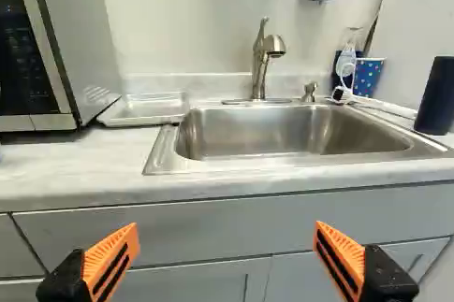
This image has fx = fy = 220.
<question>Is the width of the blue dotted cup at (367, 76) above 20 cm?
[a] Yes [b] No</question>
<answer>[b]</answer>
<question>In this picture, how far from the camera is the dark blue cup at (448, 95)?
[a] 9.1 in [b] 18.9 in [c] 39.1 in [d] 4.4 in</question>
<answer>[b]</answer>
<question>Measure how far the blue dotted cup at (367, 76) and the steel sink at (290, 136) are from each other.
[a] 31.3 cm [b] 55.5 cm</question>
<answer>[a]</answer>
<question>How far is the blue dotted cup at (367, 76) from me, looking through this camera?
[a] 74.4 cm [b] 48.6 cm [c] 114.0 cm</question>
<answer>[a]</answer>
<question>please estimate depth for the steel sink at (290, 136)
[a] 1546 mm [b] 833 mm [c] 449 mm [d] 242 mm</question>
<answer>[b]</answer>
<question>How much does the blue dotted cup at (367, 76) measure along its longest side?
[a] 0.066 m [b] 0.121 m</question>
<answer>[b]</answer>
